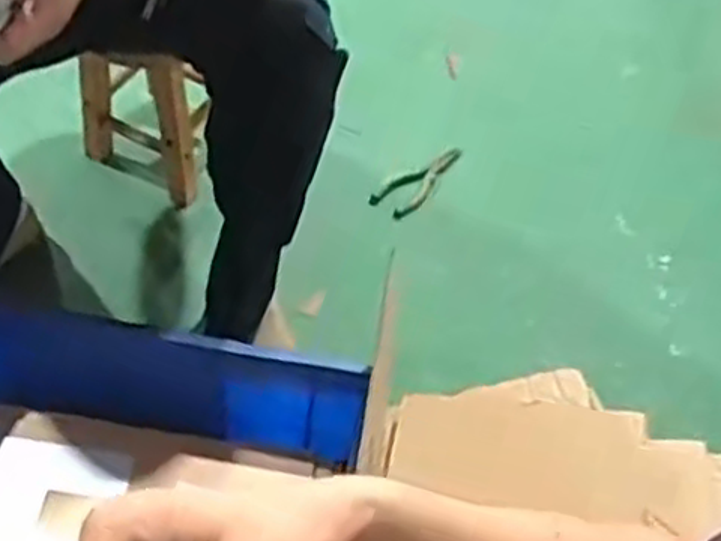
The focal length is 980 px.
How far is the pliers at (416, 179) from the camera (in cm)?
156.0
